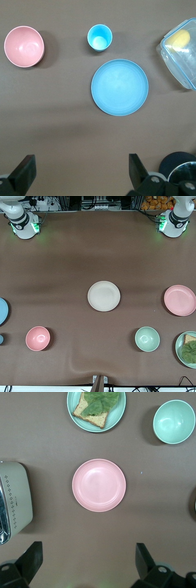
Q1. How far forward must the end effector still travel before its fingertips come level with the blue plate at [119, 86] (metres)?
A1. 0.413 meters

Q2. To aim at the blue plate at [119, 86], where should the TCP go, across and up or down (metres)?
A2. 0.110 meters to the right, 0.055 meters up

